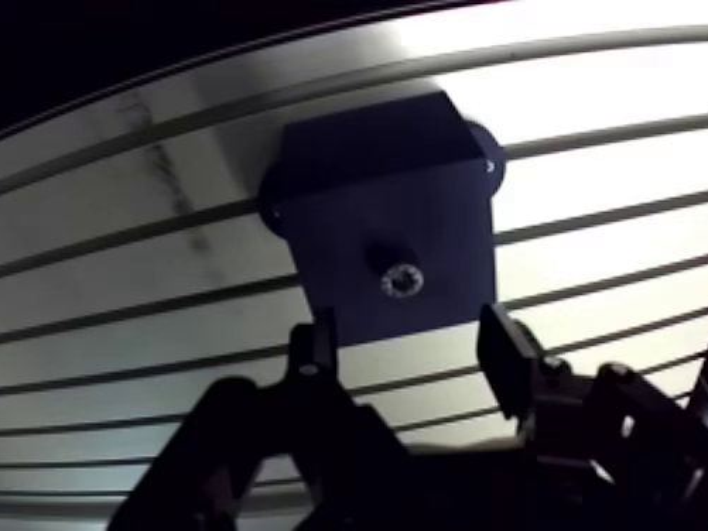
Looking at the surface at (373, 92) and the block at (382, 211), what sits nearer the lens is the block at (382, 211).
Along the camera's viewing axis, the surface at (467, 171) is 0.180 m out.
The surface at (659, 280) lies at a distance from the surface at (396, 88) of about 0.213 m.
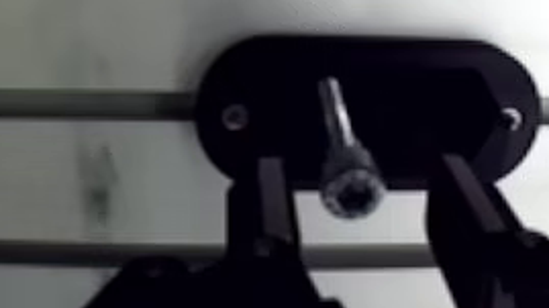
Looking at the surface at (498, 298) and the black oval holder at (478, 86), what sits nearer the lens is the surface at (498, 298).
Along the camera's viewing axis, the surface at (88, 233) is 0.241 m out.
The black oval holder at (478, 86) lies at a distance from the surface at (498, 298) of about 0.109 m.
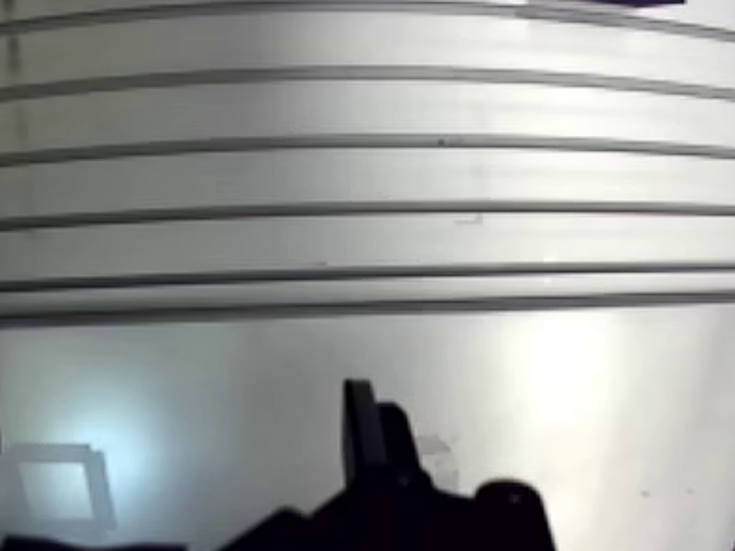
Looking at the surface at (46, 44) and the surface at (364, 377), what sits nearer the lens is the surface at (46, 44).
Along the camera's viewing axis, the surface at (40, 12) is 0.464 m out.
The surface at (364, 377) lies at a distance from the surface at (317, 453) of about 0.075 m.
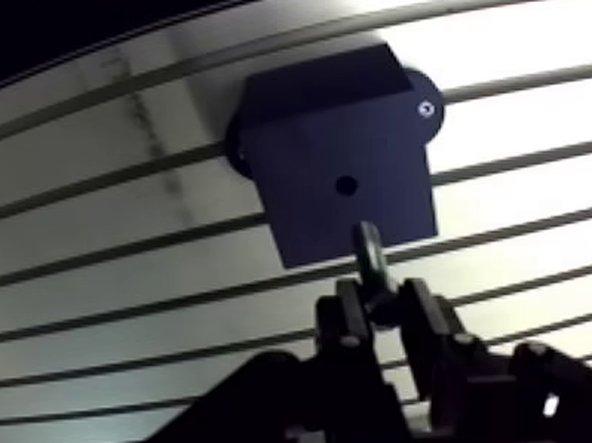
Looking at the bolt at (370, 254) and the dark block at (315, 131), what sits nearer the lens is the bolt.
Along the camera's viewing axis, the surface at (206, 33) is 0.273 m out.
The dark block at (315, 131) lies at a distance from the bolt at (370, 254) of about 0.064 m.
